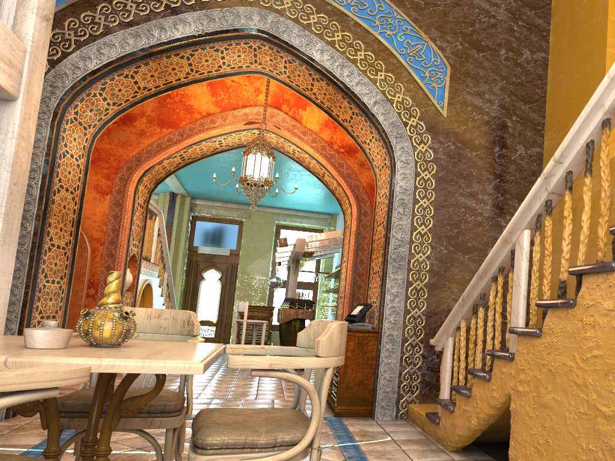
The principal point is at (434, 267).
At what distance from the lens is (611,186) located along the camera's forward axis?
5451 mm

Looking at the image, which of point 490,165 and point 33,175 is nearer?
point 33,175

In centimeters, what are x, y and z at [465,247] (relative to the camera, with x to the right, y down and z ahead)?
(44, -25, 652)

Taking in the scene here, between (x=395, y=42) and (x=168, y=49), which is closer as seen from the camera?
(x=168, y=49)

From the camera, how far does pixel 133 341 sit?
268 centimetres

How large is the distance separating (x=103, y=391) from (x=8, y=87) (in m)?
2.22

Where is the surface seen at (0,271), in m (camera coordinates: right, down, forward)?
(-2.79, 0.03, 3.32)

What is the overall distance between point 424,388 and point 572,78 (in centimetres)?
426

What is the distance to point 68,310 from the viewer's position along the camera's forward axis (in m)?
6.12

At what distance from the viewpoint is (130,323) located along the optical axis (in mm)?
2269

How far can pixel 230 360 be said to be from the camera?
2.16 meters

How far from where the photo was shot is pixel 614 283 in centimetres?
268

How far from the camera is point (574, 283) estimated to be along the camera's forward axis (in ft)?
19.5

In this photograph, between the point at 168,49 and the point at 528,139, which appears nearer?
the point at 168,49

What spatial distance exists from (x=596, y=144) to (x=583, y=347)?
1271mm

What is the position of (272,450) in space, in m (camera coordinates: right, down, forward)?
(-0.69, 0.81, 2.27)

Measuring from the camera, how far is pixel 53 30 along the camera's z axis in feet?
17.4

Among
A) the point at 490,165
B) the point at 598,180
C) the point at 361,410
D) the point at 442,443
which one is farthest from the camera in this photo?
the point at 490,165

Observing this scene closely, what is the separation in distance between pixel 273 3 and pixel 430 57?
197cm

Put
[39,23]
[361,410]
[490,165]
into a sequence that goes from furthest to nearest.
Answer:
1. [490,165]
2. [361,410]
3. [39,23]

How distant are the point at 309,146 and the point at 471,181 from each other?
12.6 ft

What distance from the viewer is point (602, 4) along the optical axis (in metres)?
5.98

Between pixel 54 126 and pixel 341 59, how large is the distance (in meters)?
3.08
